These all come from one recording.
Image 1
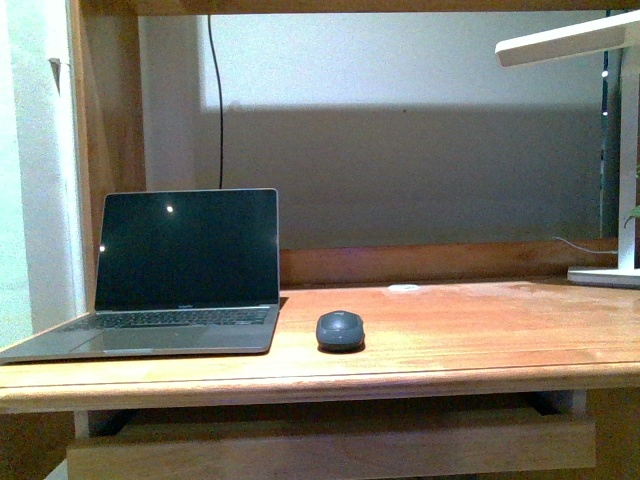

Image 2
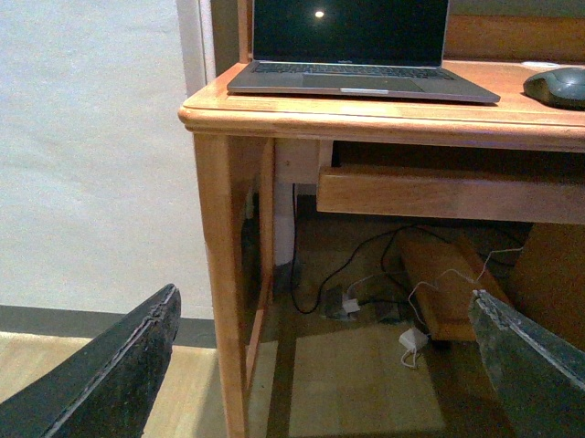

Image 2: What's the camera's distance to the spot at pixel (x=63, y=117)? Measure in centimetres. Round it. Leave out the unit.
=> 65
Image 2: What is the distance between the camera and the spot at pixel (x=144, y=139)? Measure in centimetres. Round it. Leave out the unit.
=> 67
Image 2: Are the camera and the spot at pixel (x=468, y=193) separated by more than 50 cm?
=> No
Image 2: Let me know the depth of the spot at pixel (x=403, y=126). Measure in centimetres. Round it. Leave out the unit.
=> 34
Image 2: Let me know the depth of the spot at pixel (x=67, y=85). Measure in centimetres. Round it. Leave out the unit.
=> 62
